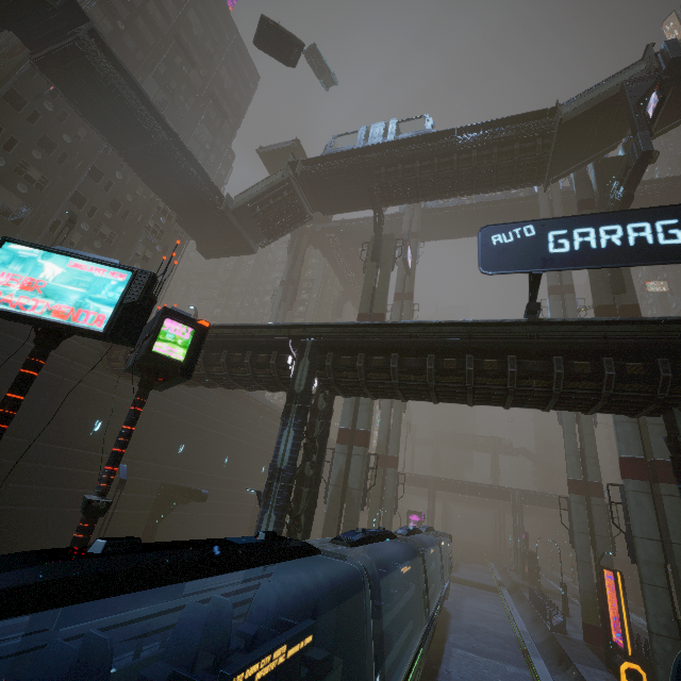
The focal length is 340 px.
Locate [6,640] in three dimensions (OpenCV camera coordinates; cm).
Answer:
(-1085, 974, 1107)

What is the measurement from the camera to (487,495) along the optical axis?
187 feet

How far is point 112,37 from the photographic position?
29578mm

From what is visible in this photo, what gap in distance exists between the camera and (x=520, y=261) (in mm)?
10469

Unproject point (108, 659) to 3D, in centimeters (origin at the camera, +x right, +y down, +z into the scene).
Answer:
(-238, 326, 348)

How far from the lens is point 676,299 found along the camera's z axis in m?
55.3

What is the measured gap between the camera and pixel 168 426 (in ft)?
76.6

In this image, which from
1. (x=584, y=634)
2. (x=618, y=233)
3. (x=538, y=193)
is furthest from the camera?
(x=538, y=193)

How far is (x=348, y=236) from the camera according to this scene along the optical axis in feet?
167

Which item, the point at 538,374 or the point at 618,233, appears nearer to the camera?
the point at 618,233

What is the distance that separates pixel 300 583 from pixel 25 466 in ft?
53.5

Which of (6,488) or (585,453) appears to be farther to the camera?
(585,453)

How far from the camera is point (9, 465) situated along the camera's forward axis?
1533 centimetres

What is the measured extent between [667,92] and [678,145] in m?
67.6

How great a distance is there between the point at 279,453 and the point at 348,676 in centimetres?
752

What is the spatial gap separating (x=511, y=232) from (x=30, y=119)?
33.0 m

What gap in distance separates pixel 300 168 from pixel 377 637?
97.8 feet

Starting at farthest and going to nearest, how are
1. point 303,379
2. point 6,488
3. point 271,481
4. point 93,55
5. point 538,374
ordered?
point 93,55 → point 6,488 → point 303,379 → point 271,481 → point 538,374

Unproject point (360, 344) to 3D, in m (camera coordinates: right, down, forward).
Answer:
(0.78, 0.15, 13.54)

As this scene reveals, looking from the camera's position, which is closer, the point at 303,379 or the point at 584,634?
the point at 303,379

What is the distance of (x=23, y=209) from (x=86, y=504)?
28.8m

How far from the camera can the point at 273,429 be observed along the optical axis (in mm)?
35750

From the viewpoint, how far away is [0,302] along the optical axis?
607 centimetres
